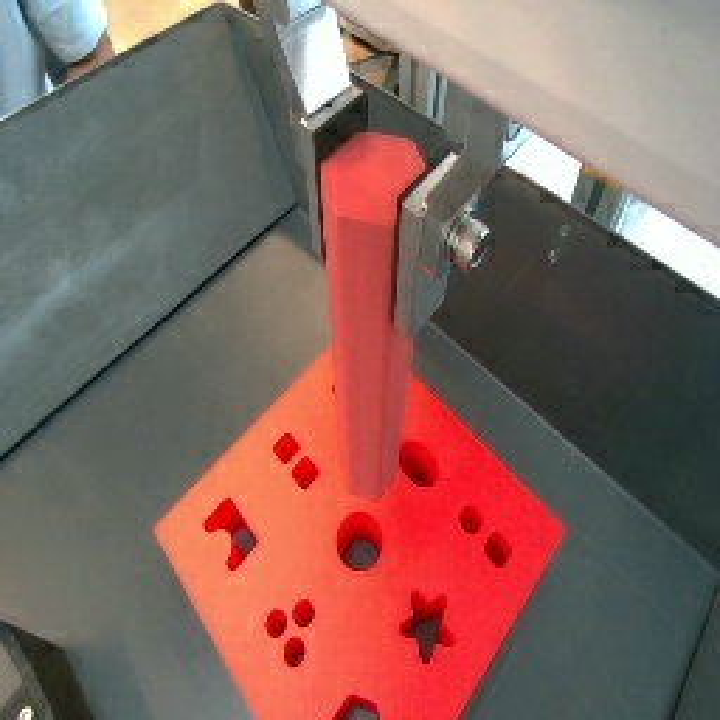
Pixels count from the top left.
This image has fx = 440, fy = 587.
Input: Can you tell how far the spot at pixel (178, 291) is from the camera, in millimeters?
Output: ~510mm
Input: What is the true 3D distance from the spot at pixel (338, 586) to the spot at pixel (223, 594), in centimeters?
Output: ~8.5cm
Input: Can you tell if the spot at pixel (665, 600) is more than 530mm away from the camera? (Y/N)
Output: N
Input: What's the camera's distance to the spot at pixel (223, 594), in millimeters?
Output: ~321mm
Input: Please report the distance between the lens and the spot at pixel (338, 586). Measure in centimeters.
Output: ~32.1cm
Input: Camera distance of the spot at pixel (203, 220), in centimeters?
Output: ~52.4cm
